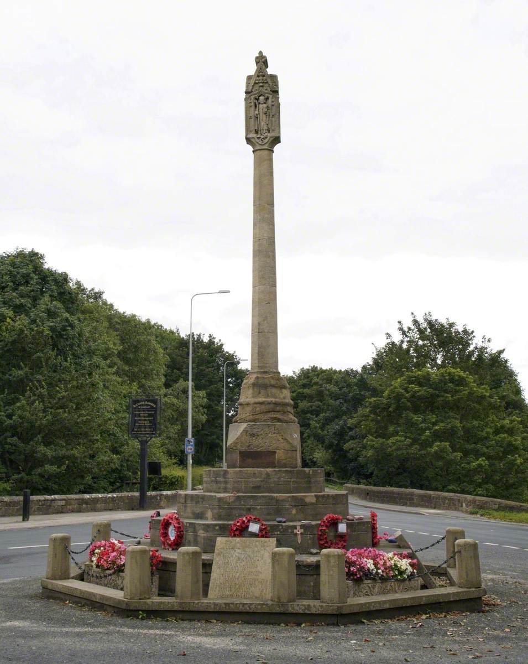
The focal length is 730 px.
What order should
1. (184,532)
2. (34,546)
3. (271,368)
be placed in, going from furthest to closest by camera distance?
(34,546) → (271,368) → (184,532)

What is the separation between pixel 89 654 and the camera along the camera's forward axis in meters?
8.10

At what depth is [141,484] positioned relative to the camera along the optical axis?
3023 cm

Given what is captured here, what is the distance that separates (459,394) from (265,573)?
109 ft

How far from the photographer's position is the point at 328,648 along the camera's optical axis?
336 inches

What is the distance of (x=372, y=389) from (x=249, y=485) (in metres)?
44.0

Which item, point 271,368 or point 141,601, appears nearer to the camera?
point 141,601

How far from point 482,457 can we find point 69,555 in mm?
31899

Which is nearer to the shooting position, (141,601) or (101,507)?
(141,601)

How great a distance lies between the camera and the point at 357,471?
53.6m

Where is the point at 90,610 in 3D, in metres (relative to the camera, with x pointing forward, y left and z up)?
(10.66, 2.53, -4.06)

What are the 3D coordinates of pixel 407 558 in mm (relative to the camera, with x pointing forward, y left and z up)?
(11930, -2343, -3690)

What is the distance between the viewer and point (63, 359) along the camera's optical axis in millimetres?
35031

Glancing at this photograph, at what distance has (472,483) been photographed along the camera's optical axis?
41.3 meters

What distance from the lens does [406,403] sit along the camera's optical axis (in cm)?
4209

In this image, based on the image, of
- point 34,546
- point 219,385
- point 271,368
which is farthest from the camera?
point 219,385

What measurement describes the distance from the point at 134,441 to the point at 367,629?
32350mm

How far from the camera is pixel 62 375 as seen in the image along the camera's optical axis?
1261 inches

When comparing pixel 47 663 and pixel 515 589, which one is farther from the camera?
pixel 515 589

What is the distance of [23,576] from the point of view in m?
13.8

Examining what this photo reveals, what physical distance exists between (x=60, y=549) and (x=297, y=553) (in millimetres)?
3906

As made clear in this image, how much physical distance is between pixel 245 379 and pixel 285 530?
401cm

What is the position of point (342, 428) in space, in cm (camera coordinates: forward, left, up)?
(5366, -576, -703)
